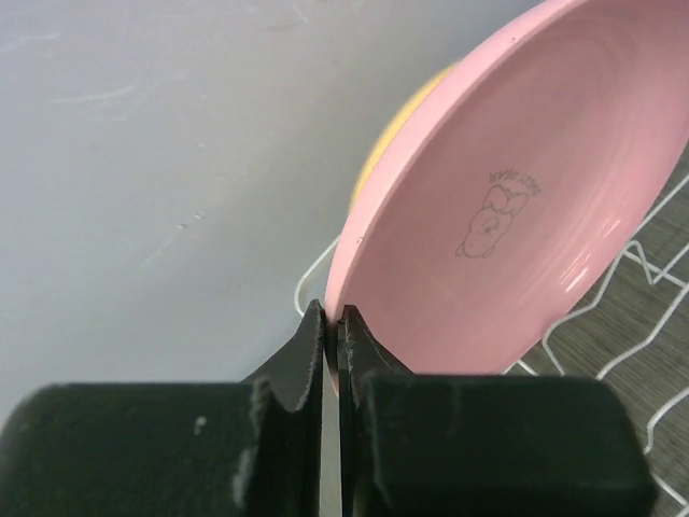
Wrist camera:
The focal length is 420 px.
The surface at (610, 29) is less than 8 cm from camera, true?

No

The surface at (351, 128) or the surface at (157, 116): which one is nearer the camera?

The surface at (157, 116)

Estimate the camera's range to the surface at (530, 279).

21.2 cm

Which is the more distant of the surface at (10, 349) and the surface at (153, 355)?

The surface at (153, 355)

How far off is the surface at (329, 237) from whoever took this picture?

41.1 cm

Report the point-to-point distance between the surface at (157, 116) and the surface at (530, 279).

23.7 cm

